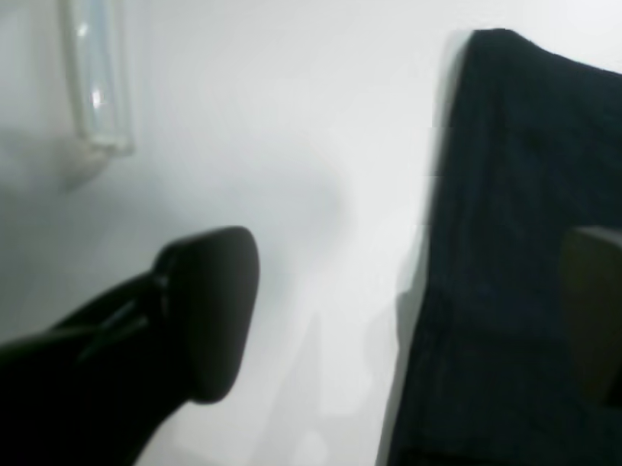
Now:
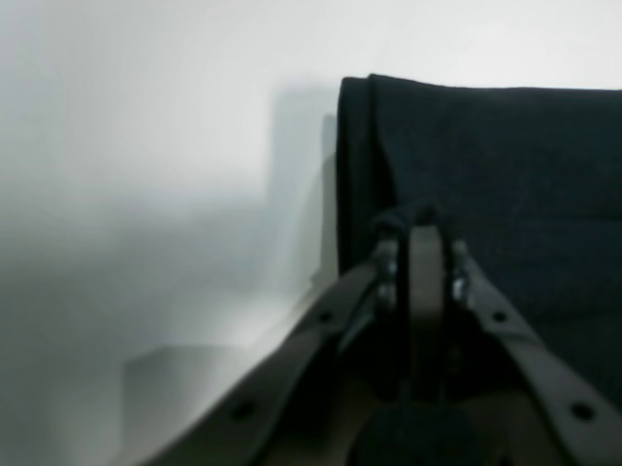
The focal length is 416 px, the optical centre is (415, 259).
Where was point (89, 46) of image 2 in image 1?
[245, 225]
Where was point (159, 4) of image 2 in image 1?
[315, 205]
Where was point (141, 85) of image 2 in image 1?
[278, 266]
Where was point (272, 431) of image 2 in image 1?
on the gripper
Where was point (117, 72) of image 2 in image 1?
[261, 251]
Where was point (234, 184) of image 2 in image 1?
[331, 372]
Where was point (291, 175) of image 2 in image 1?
[384, 374]
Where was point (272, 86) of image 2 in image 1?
[390, 293]
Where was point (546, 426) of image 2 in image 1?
on the gripper
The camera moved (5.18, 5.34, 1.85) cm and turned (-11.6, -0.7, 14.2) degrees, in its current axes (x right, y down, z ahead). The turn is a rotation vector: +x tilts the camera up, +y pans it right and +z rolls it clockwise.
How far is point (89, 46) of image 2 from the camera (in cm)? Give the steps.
Match in image 1: (245, 225)
Lens distortion: small
Corrected for the turn = (245, 225) rotated by (11.6, 0.7, -14.2) degrees = (233, 183)
Shift in x = 233 - 89 = 144 px
Pixels from centre = 233 - 415 = -182 px
Depth = (focal length * move right - pixels from centre * move ahead) / shift = (416 * 5.18 - (-182) * 1.85) / 144 = (2154.88 - (-336.7)) / 144 = 2491.58 / 144 = 17.3 cm
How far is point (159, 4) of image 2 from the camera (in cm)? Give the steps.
Match in image 1: (315, 205)
Lens distortion: small
Corrected for the turn = (315, 205) rotated by (11.6, 0.7, -14.2) degrees = (295, 144)
Shift in y = 144 - 4 = 140 px
Pixels from centre = 144 - 259 = -115 px
Depth = (focal length * move down - pixels from centre * move ahead) / shift = (416 * 5.34 - (-115) * 1.85) / 140 = (2221.44 - (-212.75)) / 140 = 2434.19 / 140 = 17.4 cm
